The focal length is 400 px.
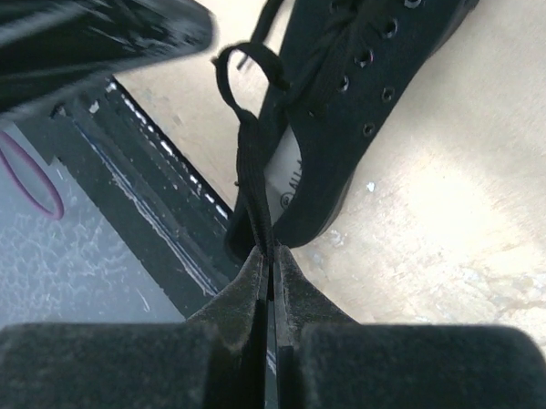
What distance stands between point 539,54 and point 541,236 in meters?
0.10

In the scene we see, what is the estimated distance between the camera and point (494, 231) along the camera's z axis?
230 millimetres

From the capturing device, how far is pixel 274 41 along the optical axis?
0.26m

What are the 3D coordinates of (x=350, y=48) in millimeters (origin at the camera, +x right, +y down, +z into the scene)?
(37, -75, 191)

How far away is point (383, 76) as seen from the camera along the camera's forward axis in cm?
19.2

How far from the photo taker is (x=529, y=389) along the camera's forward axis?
0.03 metres

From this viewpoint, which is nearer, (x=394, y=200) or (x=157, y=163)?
(x=394, y=200)

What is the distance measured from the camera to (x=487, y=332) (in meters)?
0.03

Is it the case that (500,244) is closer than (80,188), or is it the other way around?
(500,244)

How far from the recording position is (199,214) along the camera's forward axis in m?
0.33

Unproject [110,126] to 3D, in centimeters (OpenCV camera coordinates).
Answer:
(-14.3, -6.9, 35.0)

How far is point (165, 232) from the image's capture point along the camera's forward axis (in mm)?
349

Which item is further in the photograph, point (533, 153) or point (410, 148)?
point (410, 148)

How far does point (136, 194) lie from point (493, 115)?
0.928 ft

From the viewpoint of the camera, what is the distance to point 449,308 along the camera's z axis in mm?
255

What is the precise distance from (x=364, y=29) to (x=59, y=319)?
463mm

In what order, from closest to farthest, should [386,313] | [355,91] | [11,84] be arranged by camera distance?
[11,84] → [355,91] → [386,313]

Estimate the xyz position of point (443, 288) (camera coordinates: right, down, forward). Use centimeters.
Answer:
(11.0, 5.4, 25.4)

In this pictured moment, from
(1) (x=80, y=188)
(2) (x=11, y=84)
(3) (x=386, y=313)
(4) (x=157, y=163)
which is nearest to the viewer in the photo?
(2) (x=11, y=84)

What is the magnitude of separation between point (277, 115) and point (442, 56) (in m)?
0.10

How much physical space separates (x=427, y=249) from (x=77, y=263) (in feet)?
1.16

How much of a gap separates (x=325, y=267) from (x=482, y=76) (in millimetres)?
158

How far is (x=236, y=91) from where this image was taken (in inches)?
11.32
